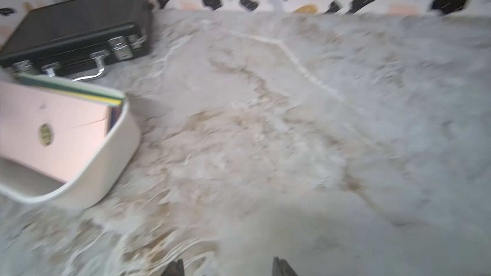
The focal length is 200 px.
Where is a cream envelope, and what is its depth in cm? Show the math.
Pixel: (51, 132)
Edges: (33, 169), (56, 92)
Apparent size = sqrt((56 - 33)^2 + (169 - 92)^2) = 80 px
Physical size: about 11.7 cm
Depth = focal length * physical size / apparent size = 200 * 11.7 / 80 = 29.2 cm
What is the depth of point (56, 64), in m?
0.412
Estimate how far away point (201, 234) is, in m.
0.230
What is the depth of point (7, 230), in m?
0.269
